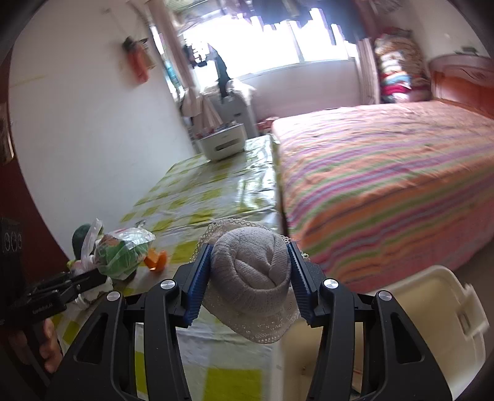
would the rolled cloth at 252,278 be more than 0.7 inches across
Yes.
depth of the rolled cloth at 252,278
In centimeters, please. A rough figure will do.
9 centimeters.
